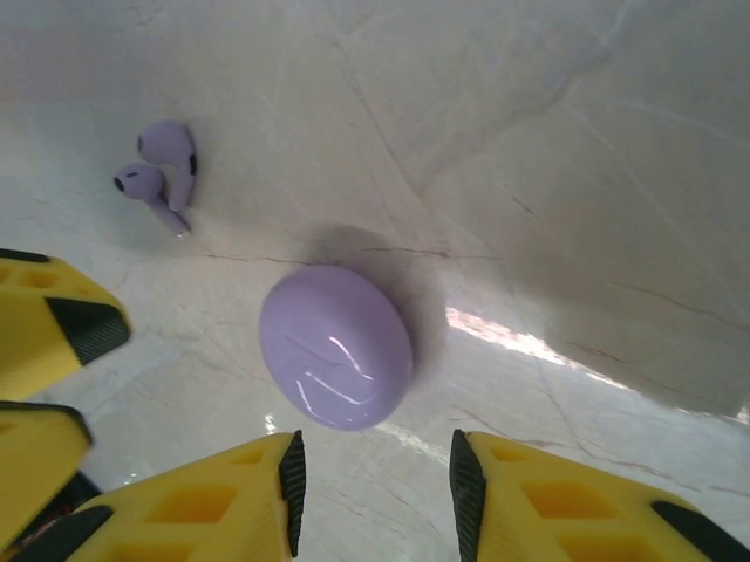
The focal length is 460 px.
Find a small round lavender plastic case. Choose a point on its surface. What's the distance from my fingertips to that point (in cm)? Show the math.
Where the fingertips would meet: at (376, 456), depth ≈ 9.3 cm
Small round lavender plastic case: at (334, 338), depth ≈ 11.9 cm
Ahead = object depth - fingertip depth = 11.9 - 9.3 = 2.6 cm
Right of the fingertips ≈ -1.1 cm
Down from the fingertips ≈ -2.0 cm
Total distance = sqrt(ahead^2 + right^2 + down^2) = sqrt(2.6^2 + (-1.1)^2 + (-2.0)^2) = 3.5 cm
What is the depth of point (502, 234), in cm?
10.4
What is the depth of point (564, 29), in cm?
8.4
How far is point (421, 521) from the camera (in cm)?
15.4
